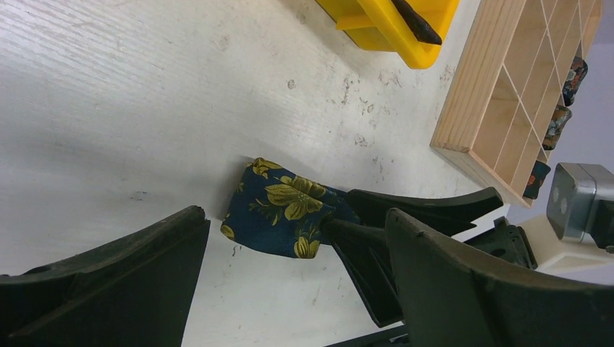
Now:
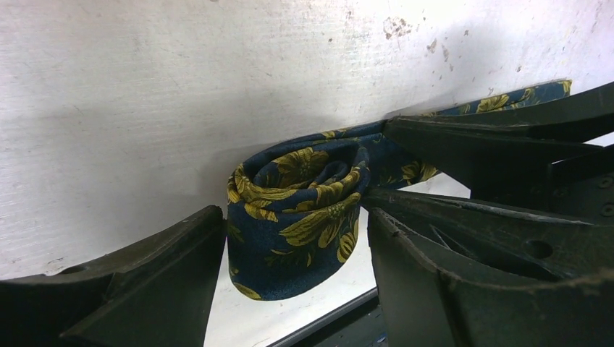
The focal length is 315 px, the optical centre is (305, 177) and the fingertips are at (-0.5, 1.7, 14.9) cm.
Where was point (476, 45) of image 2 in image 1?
[397, 171]
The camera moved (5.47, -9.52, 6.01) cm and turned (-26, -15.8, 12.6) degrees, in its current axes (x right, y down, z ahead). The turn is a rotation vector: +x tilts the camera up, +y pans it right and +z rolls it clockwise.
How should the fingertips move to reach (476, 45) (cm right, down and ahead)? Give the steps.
Same point in image 1: (397, 171)
Lens distortion: small
With the camera's turn undone = (397, 171) rotated by (26, 15.8, -12.6) degrees = (503, -36)
Disparity in y = -36 - 45 = -81 px
Pixels from centre = -36 - 177 = -213 px
Depth = (focal length * move down - pixels from centre * move ahead) / disparity = (315 * (-9.52) - (-213) * 6.01) / (-81) = (-2998.8 - (-1280.13)) / (-81) = -1718.67 / (-81) = 21.2 cm
Right of the camera: about 11.7 cm
Down from the camera: about -9.0 cm
From the fingertips = (right, down, depth) - fingertips = (11.7, -9.0, 21.2) - (-0.5, 1.7, 14.9) = (12.2, -10.7, 6.3) cm
Between the fingers? no
